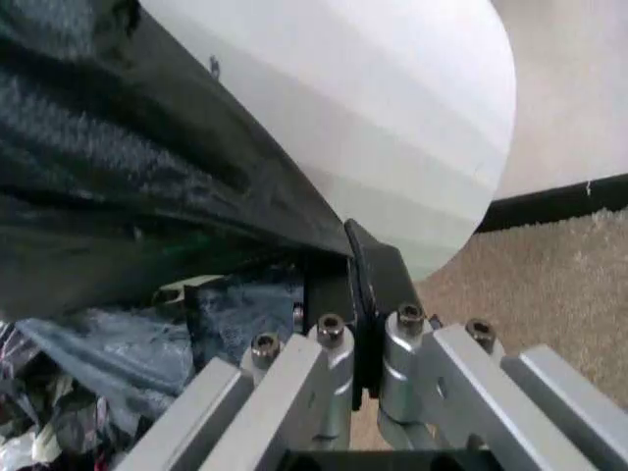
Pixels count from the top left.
Input: Distance from camera to point [52, 389]: does it exceed 500mm?
Options: Yes | No
Output: Yes
Input: Between point [37, 430] and point [591, 99], which is at greater depth?
Options: point [591, 99] | point [37, 430]
Output: point [37, 430]
Input: What is the true 3D distance from point [588, 103] to point [576, 91]?
Output: 23mm
Input: Report the depth value at point [575, 83].
Options: 412mm | 206mm | 823mm
Output: 412mm
Input: Along the viewing direction, how far away is point [576, 91]?
Options: 223mm | 417mm
Output: 417mm
Input: How far apart, point to point, are point [37, 430] and point [575, 83]?
Options: 8980mm | 2481mm | 1304mm | 4720mm
Output: 1304mm
Input: What's the range from the camera to point [618, 163]?
Options: 827mm | 1487mm | 460mm | 2671mm
Output: 460mm
Input: How far from the camera would you say point [588, 103] is?
Options: 96mm | 422mm | 202mm | 46mm
Output: 422mm
